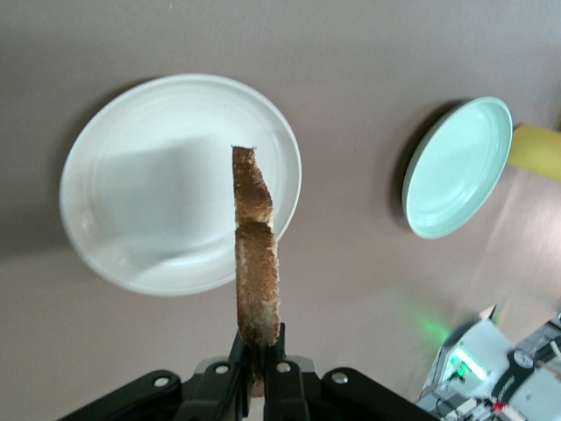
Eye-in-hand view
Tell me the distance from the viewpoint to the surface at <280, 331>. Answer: 15.3 centimetres
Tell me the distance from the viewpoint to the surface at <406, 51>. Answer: 35.2 centimetres
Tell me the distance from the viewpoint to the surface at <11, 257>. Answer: 25.9 centimetres
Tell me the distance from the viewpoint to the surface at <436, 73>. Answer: 38.7 centimetres
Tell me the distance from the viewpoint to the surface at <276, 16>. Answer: 27.4 centimetres
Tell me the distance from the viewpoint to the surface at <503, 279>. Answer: 79.4 centimetres
